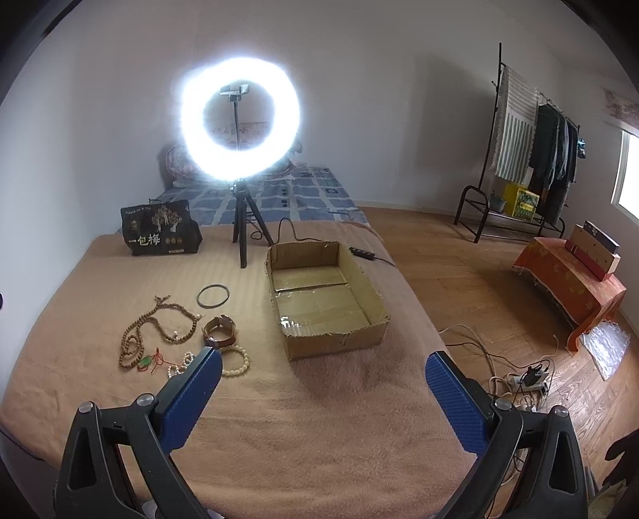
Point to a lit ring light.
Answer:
(240, 116)

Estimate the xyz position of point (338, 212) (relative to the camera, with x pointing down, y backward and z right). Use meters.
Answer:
(-0.246, -0.910, 0.062)

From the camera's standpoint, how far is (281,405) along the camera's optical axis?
302 millimetres

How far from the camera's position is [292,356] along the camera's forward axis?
1.160 ft

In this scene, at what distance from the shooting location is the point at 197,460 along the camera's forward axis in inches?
8.49

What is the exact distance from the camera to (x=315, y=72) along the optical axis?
4.102ft

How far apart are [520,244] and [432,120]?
137.8 centimetres

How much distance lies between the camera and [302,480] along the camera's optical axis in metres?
0.218

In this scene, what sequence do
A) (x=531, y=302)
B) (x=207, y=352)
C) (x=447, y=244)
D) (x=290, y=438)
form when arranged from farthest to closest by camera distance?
(x=447, y=244) → (x=531, y=302) → (x=290, y=438) → (x=207, y=352)

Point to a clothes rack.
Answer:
[535,160]

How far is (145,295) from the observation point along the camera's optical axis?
443mm

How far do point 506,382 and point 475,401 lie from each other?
92.6 cm

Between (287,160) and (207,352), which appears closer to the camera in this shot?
(207,352)

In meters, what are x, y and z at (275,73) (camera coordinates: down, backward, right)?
(-0.400, -0.351, -0.090)

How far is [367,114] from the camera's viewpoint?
4.872 ft

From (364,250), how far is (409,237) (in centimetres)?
100.3

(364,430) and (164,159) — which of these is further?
(164,159)

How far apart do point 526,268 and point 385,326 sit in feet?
4.812

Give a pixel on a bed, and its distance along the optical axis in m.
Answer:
(280,419), 0.284 m

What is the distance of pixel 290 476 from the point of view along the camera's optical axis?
22.1 centimetres
